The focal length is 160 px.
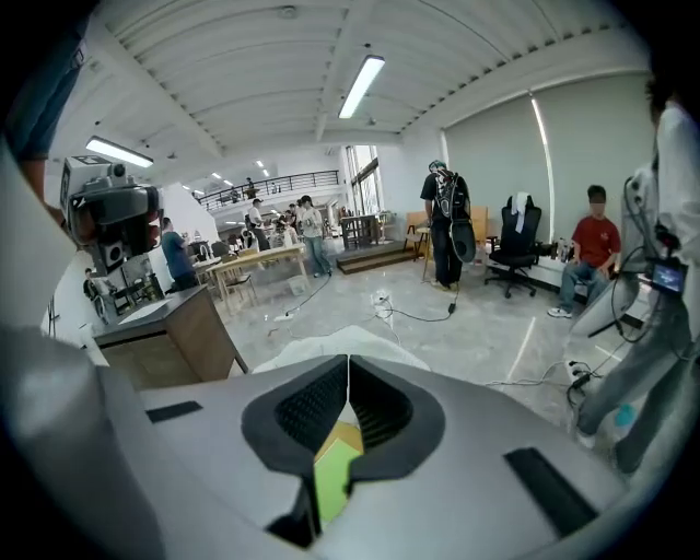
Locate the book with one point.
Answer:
(331, 476)

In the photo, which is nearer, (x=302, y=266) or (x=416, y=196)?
(x=302, y=266)

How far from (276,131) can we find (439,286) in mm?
3503

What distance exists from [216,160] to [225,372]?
3502 millimetres

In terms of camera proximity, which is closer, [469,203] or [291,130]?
[469,203]

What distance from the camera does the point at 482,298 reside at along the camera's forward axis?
1509mm

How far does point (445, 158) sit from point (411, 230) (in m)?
1.50

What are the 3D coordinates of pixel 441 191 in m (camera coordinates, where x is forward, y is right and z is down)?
(1.412, 0.892, -0.866)

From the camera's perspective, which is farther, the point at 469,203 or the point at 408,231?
the point at 408,231

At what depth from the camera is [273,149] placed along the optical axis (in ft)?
7.75

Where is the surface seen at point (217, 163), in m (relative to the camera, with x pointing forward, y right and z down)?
(2.257, -2.551, -2.214)

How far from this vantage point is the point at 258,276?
3.25 metres

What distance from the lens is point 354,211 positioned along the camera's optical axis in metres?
4.71

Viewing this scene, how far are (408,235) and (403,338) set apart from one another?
2427mm

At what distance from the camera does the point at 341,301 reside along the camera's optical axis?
2.01m

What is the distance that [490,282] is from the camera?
1.77m

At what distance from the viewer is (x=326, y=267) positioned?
3076mm

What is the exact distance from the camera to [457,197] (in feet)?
4.44
